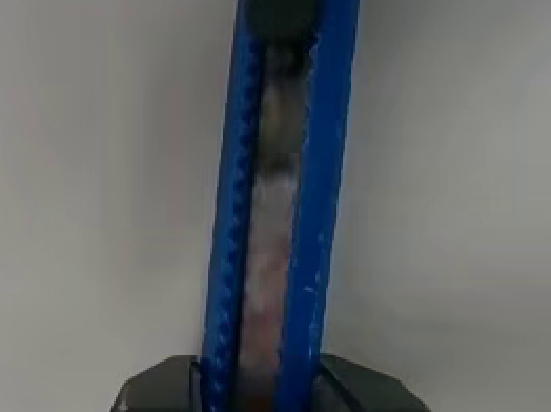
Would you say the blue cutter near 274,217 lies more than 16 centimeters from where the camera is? No.
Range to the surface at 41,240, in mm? 103 millimeters.
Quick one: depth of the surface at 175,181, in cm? 9.9 centimeters.
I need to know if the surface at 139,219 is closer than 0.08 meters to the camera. No.
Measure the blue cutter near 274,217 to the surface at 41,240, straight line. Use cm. 3.0 centimeters.
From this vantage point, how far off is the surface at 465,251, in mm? 97 millimeters.
